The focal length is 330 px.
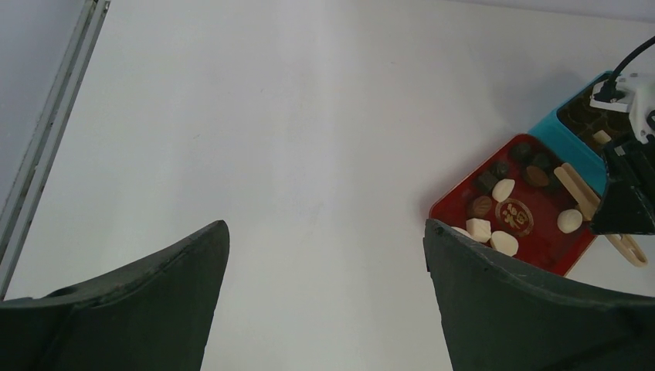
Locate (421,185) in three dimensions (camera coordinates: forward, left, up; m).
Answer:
(0.444, -0.124, 0.002)

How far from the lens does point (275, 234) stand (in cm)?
38.8

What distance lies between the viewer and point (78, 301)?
62 mm

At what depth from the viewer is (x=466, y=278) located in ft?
0.336

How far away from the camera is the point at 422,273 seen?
395 mm

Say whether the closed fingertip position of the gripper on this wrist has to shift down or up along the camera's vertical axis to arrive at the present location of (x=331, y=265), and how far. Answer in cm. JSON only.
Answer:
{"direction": "down", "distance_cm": 7.3}

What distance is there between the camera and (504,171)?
45.3 cm

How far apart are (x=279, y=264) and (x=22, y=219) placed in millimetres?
292

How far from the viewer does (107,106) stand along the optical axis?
16.75 inches

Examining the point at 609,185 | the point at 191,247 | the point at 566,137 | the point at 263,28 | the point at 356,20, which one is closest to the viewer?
the point at 191,247

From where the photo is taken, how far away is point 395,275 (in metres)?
0.389

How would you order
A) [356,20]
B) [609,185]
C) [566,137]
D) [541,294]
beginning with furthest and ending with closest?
[356,20] → [566,137] → [609,185] → [541,294]

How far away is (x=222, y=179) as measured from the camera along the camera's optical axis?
1.335 ft

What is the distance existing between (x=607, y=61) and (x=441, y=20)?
12.67 inches

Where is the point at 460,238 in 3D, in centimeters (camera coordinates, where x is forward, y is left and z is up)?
(11.4, -4.5, -1.8)

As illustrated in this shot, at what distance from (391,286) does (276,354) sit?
14.5cm

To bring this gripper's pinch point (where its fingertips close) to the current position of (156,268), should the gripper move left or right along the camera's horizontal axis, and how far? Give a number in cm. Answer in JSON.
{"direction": "left", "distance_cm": 4.5}

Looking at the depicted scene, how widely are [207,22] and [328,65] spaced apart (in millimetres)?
199

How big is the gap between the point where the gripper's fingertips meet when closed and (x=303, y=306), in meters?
0.241

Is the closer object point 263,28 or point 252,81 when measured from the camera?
point 252,81

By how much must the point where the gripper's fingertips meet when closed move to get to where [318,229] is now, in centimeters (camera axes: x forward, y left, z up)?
(24.9, 1.1, -3.4)

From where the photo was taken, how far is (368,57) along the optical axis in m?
0.523

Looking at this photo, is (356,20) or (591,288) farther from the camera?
(356,20)

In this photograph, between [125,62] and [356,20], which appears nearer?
[125,62]

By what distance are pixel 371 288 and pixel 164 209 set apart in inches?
10.04

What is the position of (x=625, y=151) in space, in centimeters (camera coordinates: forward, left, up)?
(32.2, -29.0, 3.5)

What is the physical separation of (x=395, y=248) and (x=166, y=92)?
0.366 m
